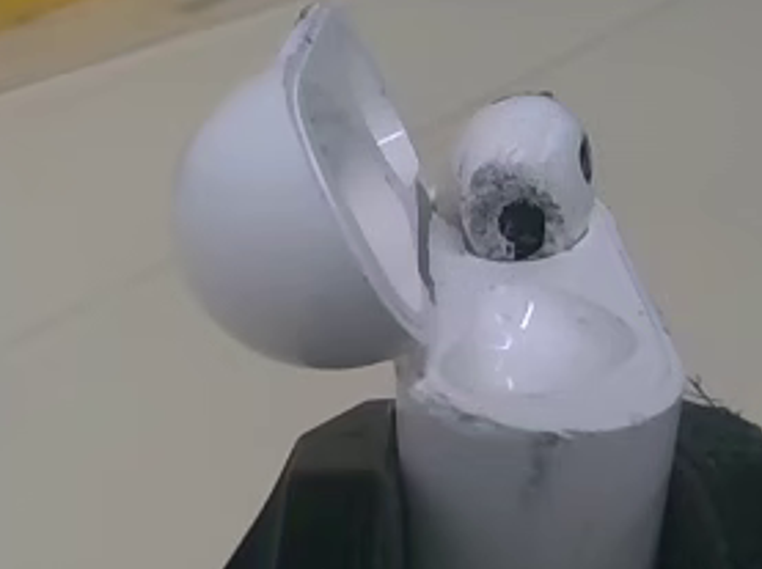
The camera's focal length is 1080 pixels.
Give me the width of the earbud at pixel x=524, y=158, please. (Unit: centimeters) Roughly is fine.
Maybe 1 cm.
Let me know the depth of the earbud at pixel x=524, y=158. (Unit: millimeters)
The depth is 78 mm.
